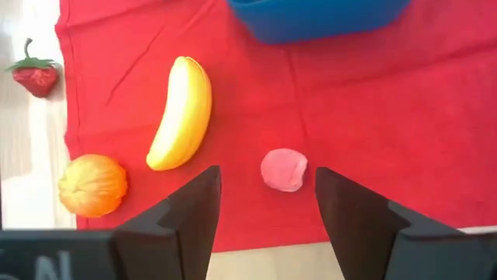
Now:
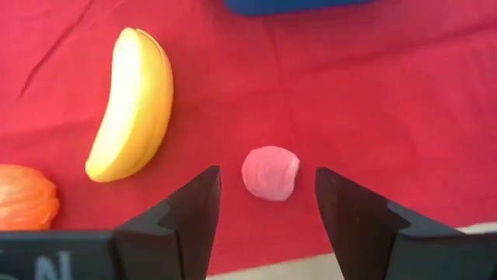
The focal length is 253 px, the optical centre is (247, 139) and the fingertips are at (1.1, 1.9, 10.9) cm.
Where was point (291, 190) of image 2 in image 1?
[300, 184]
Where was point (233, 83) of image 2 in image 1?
[257, 98]
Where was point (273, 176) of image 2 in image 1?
[284, 172]
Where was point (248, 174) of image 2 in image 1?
[265, 170]
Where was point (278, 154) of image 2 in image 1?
[289, 155]
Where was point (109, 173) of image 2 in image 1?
[163, 164]
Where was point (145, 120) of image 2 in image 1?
[189, 126]
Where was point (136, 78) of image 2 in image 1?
[184, 95]
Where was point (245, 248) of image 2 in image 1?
[260, 230]
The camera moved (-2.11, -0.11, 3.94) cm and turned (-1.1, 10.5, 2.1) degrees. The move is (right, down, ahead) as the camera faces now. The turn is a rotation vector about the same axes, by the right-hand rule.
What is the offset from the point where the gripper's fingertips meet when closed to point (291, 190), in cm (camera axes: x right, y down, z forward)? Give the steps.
Match in image 1: (300, 184)
Lens distortion: small
Corrected for the turn = (300, 184) rotated by (1.1, -10.5, -2.1) degrees = (254, 177)
Shift in x = 254 - 291 = -37 px
Pixels from centre = 254 - 247 = 7 px
Depth = (focal length * move right - pixels from centre * move ahead) / shift = (253 * (-2.11) - 7 * 3.94) / (-37) = (-533.83 - 27.58) / (-37) = -561.41 / (-37) = 15.2 cm
Right of the camera = (x - centre x) * depth / focal length = (291 - 247) * 15.2 / 253 = 2.6 cm
Down from the camera = (y - centre y) * depth / focal length = (190 - 139) * 15.2 / 253 = 3.1 cm
Offset = (right, down, depth) - fingertips = (2.6, 3.1, 15.2) - (1.1, 1.9, 10.9) = (1.5, 1.2, 4.3) cm
Between the fingers? no
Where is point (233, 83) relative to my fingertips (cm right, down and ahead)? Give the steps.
Match in image 1: (257, 98)
Lens distortion: small
Corrected for the turn = (257, 98) rotated by (1.1, -10.5, -2.1) degrees = (209, 93)
Shift in x = 209 - 233 = -24 px
Pixels from centre = 209 - 247 = -38 px
Depth = (focal length * move right - pixels from centre * move ahead) / shift = (253 * (-2.11) - (-38) * 3.94) / (-24) = (-533.83 - (-149.72)) / (-24) = -384.11 / (-24) = 16.0 cm
Right of the camera = (x - centre x) * depth / focal length = (233 - 247) * 16.0 / 253 = -0.9 cm
Down from the camera = (y - centre y) * depth / focal length = (83 - 139) * 16.0 / 253 = -3.5 cm
Offset = (right, down, depth) - fingertips = (-0.9, -3.5, 16.0) - (1.1, 1.9, 10.9) = (-2.0, -5.4, 5.1) cm
Between the fingers? no
